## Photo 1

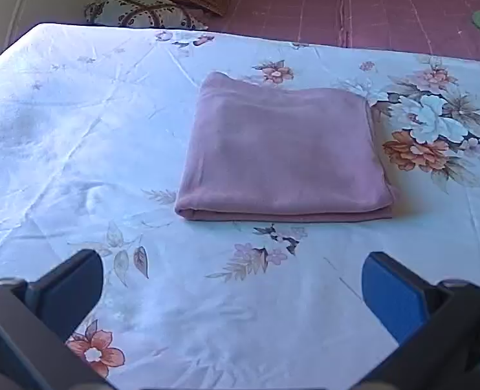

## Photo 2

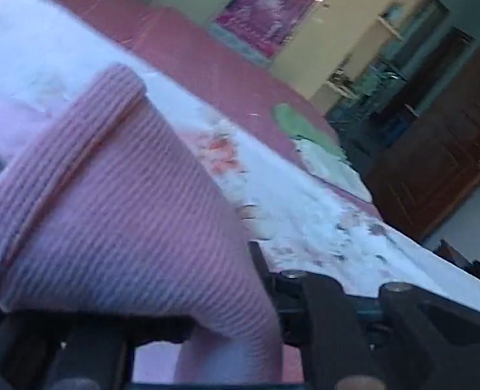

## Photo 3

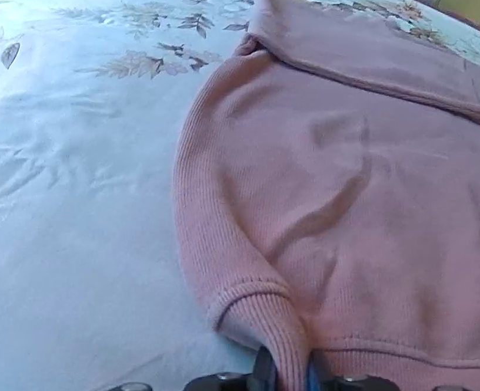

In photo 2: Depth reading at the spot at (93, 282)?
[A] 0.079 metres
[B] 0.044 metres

[A] 0.079 metres

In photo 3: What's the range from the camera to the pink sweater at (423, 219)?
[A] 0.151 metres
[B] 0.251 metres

[B] 0.251 metres

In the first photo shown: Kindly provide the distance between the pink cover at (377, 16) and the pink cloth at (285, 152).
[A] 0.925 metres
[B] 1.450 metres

[B] 1.450 metres

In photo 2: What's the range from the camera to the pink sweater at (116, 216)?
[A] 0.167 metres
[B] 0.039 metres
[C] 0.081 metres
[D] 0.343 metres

[C] 0.081 metres

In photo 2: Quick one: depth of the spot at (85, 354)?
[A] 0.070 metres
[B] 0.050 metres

[A] 0.070 metres

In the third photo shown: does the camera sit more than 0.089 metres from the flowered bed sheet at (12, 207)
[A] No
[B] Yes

[B] Yes

